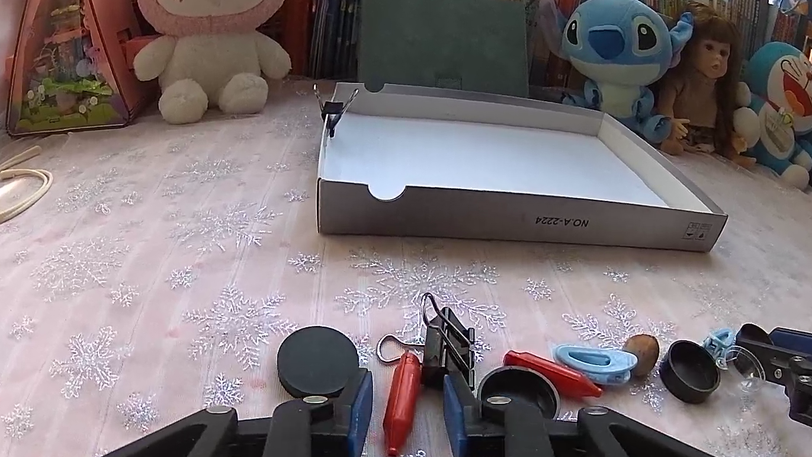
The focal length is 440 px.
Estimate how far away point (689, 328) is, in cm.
22.2
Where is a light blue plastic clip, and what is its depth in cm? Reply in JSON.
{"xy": [607, 367], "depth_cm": 17.9}
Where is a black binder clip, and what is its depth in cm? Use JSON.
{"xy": [330, 110], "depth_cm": 32.8}
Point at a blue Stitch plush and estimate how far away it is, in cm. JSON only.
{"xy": [616, 40], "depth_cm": 43.1}
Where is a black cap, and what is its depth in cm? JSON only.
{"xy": [317, 359], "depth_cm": 17.0}
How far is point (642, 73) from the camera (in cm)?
45.2
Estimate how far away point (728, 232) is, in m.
0.336
